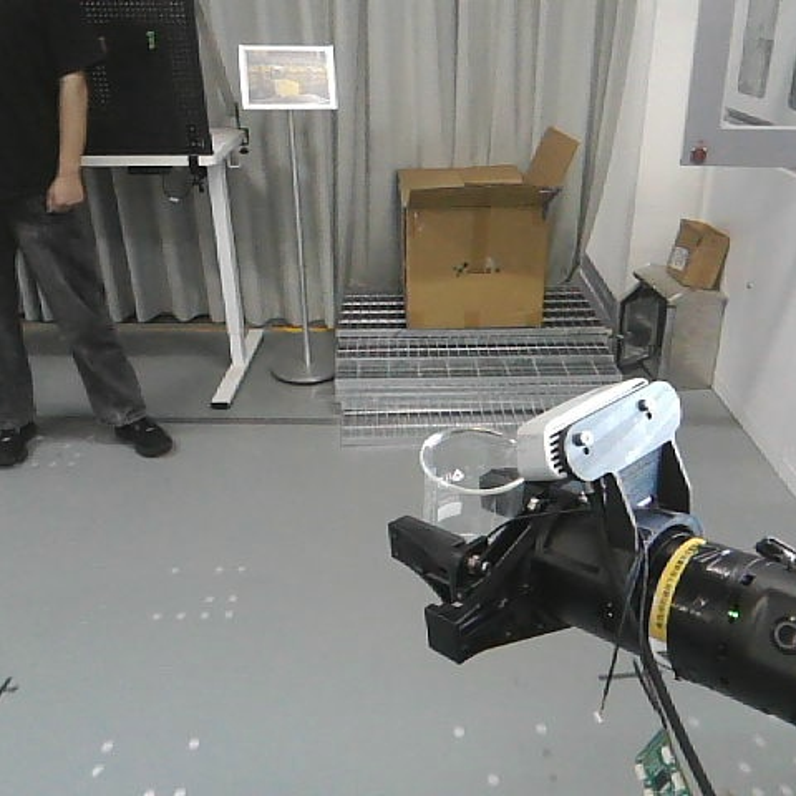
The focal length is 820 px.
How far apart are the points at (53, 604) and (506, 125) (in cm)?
239.2
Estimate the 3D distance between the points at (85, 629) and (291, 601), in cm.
46.8
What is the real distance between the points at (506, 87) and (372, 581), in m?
2.158
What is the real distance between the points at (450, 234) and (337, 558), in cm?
121.5
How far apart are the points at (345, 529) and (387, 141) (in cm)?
175.9
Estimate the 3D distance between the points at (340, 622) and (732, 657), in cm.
166.9
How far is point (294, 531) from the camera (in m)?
2.180
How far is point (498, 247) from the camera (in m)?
2.854
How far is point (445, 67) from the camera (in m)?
3.180
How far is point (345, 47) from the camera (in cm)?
306.3
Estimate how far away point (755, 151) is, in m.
2.176
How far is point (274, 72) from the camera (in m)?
2.694
